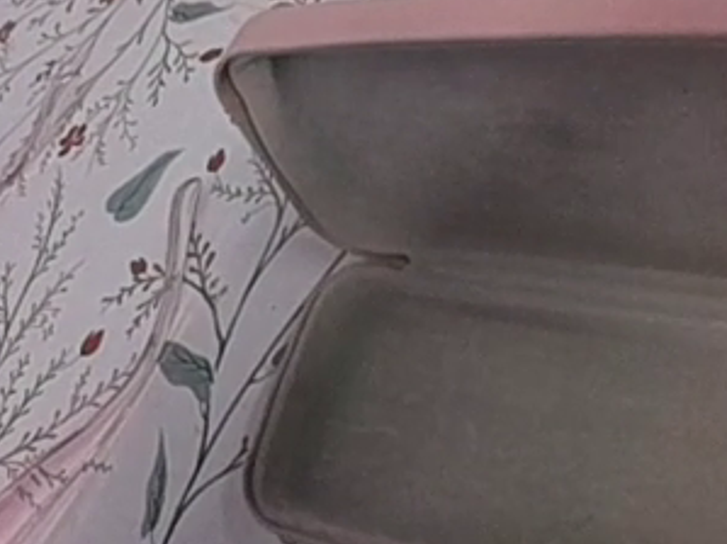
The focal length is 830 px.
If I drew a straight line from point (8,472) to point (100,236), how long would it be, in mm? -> About 83 mm.
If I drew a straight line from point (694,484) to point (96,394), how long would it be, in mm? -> About 167 mm.
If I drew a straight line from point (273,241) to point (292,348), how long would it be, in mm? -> About 48 mm.
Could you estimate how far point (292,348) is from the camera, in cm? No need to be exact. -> About 20 cm.
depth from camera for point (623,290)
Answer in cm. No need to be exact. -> About 17 cm.
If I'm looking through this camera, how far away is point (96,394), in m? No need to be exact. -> About 0.24 m.
